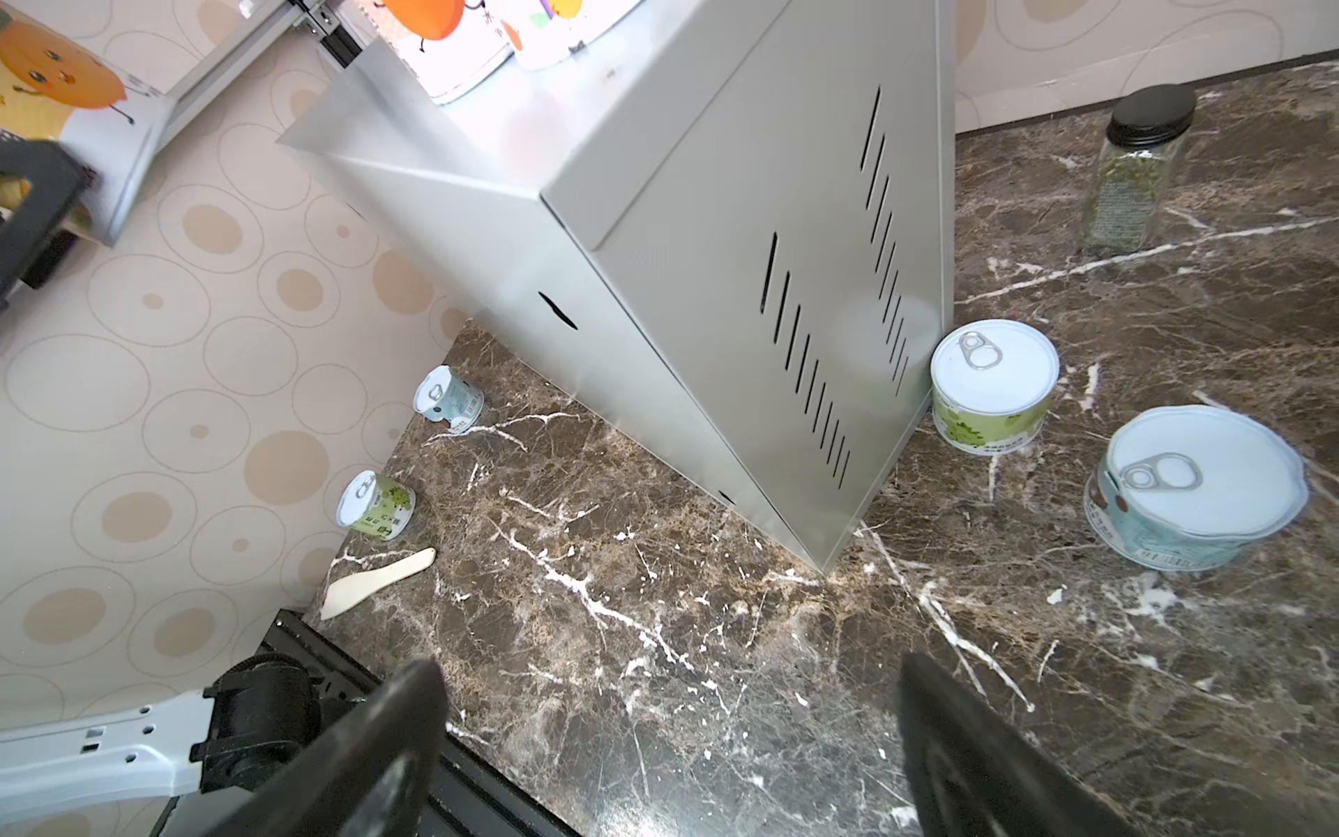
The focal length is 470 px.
The camera's distance to the green can seen at <379, 503> comes out to 63 centimetres.
In reality, the green can seen at <379, 503> is 10 centimetres wide.
